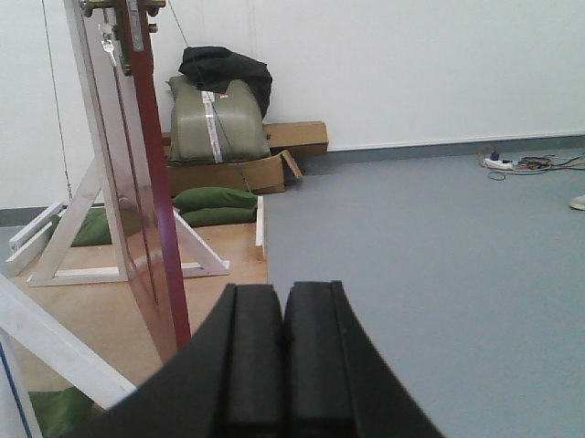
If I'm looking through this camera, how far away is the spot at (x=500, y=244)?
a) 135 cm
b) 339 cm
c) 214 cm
c
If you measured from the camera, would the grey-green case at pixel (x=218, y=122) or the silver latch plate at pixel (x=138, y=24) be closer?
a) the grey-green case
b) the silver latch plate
b
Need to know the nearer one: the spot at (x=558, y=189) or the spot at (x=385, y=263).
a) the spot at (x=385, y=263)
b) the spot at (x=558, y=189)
a
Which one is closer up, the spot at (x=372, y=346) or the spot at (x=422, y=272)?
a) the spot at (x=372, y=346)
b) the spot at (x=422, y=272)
a
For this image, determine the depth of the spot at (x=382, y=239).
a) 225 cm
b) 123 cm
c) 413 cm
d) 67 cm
a
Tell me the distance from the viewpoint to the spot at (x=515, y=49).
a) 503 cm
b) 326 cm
b
